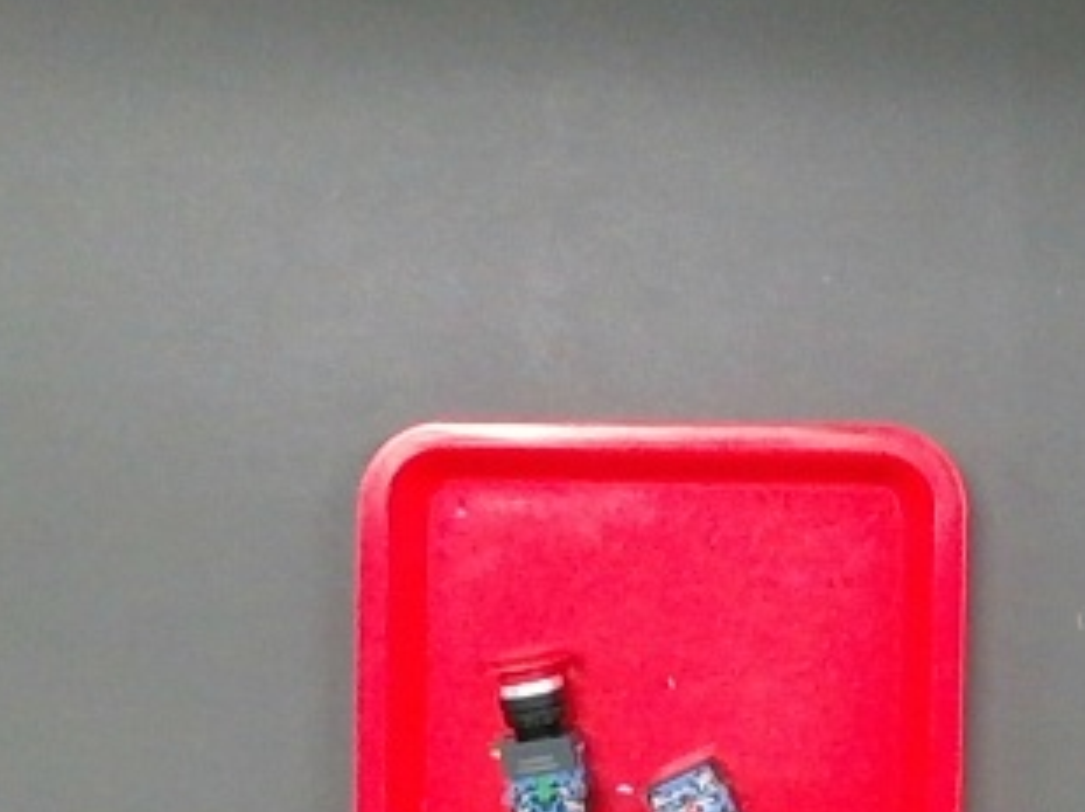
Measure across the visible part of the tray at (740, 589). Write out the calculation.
Physical size ≈ 26.6 cm
Opposite edges: (360, 802), (958, 807)
Size in pixels = √((958 - 360)² + (807 - 802)²) = 598 px
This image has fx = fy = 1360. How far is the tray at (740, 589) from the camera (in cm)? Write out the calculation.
Depth = focal length · physical size / size in pixels = 1360 · 26.6 / 598 = 60.5 cm
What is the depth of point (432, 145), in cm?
62.2
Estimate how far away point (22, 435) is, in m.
0.643
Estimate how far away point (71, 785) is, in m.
0.645
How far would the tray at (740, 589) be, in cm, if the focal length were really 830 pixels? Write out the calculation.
Depth = focal length · physical size / size in pixels = 830 · 26.6 / 598 = 36.9 cm
